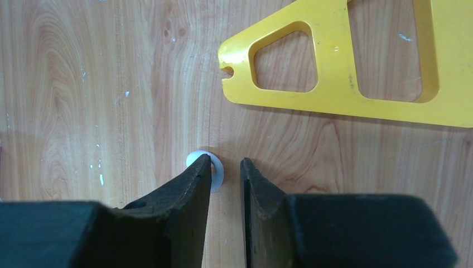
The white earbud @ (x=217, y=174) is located 0.5 in from the end effector's fingertips.
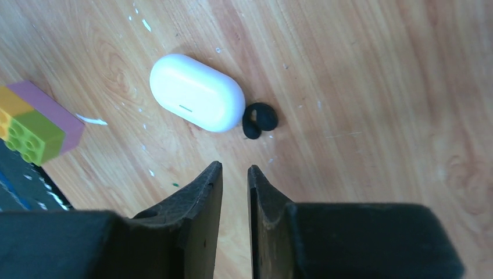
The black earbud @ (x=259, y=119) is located 1.5 in from the end effector's fingertips.
